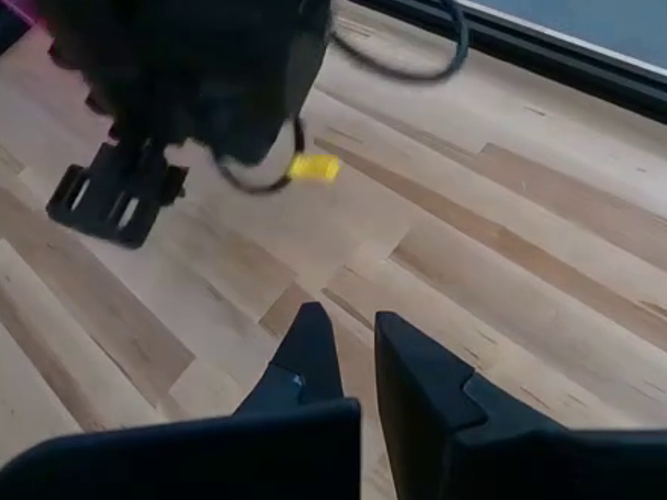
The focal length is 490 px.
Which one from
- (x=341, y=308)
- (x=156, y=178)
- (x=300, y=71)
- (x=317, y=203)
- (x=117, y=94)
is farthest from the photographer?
(x=317, y=203)

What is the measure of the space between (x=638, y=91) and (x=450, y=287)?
0.598ft

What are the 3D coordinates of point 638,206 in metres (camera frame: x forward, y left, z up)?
(0.311, -0.194, 0.028)

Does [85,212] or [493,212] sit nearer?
[85,212]

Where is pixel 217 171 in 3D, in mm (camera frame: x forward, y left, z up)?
(404, 95, 64)

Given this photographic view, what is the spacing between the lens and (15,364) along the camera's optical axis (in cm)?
37.3

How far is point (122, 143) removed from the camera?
0.926 feet

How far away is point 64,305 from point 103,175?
164mm

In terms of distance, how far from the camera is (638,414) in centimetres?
26.4

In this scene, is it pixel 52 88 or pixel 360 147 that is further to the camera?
pixel 52 88

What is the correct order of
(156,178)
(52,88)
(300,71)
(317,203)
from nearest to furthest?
(300,71) < (156,178) < (317,203) < (52,88)

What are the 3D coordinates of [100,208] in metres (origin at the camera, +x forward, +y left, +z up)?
(0.268, 0.127, 0.023)

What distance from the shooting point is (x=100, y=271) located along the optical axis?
39.0cm

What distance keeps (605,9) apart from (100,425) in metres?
1.660

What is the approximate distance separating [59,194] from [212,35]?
0.474 feet

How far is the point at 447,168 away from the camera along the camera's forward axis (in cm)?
35.5

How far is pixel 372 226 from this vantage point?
1.148 feet

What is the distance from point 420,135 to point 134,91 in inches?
8.24

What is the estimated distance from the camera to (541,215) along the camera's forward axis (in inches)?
12.72

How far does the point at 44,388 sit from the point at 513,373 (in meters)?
0.325

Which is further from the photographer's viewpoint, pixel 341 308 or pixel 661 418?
pixel 341 308

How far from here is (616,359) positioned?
0.278 m

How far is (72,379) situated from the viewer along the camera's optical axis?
14.01 inches
